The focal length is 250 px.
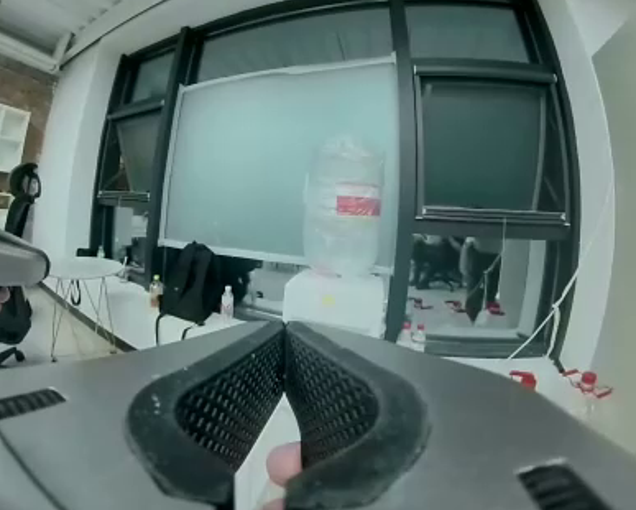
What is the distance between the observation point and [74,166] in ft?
5.01

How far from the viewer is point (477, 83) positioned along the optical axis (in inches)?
41.80

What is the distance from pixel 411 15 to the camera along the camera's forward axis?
1085mm

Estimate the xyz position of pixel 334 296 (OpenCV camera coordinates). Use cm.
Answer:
(4.9, 12.4, 75.0)

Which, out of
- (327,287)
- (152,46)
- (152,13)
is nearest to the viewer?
(327,287)

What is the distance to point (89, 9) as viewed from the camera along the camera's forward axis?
102.3 cm

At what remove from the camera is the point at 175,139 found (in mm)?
1576

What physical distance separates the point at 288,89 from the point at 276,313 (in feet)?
4.65

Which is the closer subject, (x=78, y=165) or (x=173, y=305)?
(x=173, y=305)

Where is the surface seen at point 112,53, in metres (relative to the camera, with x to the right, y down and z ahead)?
(-2.100, -1.979, 1.472)

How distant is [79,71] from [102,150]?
1.06m

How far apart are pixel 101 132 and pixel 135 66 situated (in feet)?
2.70

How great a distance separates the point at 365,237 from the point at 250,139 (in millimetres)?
1109

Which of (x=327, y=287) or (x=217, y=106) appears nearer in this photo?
(x=327, y=287)

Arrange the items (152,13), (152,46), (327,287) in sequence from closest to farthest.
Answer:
(327,287) < (152,13) < (152,46)

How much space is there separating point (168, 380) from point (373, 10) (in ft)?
6.52

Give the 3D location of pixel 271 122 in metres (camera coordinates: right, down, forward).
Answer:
(-0.277, -0.819, 1.376)

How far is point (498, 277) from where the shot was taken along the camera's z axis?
4.061ft

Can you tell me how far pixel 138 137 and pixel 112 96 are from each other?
2.402 feet

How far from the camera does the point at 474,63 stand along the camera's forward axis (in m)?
0.97

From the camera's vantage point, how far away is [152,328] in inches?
52.95

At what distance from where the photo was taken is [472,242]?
123.8 cm
